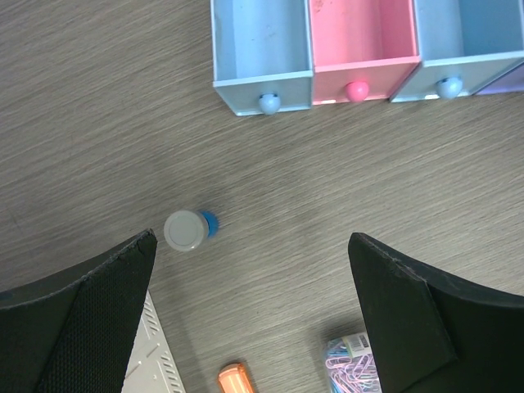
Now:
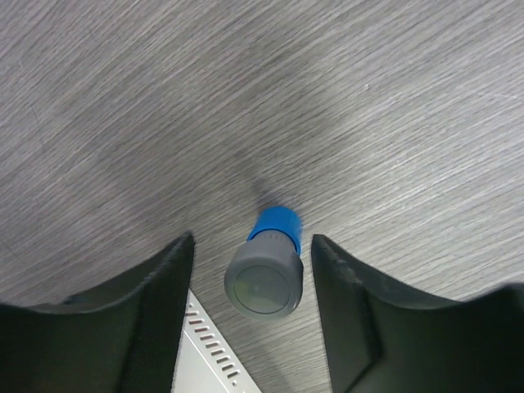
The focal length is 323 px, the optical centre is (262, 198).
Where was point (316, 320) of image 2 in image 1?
[218, 294]
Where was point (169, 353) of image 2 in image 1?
on the gripper
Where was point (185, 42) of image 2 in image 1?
[172, 115]
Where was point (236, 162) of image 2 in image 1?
[186, 182]
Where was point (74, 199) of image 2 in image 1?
[78, 192]
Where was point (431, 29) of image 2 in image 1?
[294, 130]
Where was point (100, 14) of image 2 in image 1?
[130, 94]
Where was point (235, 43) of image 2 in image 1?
[198, 120]
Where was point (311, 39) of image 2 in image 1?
[237, 125]
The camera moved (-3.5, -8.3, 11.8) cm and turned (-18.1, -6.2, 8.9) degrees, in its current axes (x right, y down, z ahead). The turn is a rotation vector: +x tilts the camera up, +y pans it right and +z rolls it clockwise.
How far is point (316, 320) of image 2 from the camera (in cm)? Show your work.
Same point in image 1: (218, 294)
Lens distortion: small
Without the rotation = (218, 294) rotated by (18.1, 6.2, -8.9) degrees = (261, 192)
Shift in y = 192 - 320 = -128 px
Pixels from centre = 192 - 198 = -6 px
Depth = (focal length * move down - pixels from centre * move ahead) / shift = (323 * (-8.3) - (-6) * 11.8) / (-128) = (-2680.9 - (-70.8)) / (-128) = -2610.1 / (-128) = 20.4 cm
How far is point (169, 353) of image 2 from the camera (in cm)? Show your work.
Same point in image 1: it moves with the camera, so can't triangulate
Depth by eye ≈ 10.4 cm
